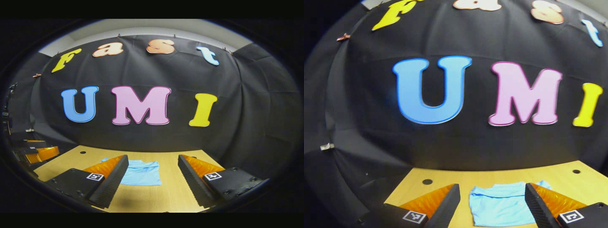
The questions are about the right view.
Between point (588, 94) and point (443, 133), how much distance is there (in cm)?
77.8

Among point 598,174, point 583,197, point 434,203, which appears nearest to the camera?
point 434,203

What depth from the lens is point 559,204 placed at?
0.057 meters

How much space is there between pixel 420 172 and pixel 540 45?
95.2cm

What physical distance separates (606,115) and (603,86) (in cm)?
21.2

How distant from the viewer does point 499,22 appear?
466mm

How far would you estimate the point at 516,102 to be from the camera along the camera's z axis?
1.705ft

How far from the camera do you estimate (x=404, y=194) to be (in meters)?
0.472

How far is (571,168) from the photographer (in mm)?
499

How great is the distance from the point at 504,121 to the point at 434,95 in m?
0.324

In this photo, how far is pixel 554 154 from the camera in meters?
0.548

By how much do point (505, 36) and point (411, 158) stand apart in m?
0.824

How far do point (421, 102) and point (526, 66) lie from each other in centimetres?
48.1

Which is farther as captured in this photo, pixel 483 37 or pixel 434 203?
pixel 483 37

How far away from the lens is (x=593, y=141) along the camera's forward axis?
18.62 inches

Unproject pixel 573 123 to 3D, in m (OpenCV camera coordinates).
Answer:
(0.579, 0.041, 0.487)

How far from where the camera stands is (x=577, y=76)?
437 mm

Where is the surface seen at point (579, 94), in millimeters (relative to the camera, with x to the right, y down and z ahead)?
(589, -129, 453)

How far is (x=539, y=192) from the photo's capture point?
0.085 m

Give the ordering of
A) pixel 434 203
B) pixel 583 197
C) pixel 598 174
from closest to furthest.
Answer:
pixel 434 203 → pixel 583 197 → pixel 598 174

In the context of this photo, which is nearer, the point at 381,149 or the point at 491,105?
the point at 491,105

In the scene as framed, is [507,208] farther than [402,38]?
No

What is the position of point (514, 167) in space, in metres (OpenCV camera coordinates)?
(0.296, 0.322, 0.608)
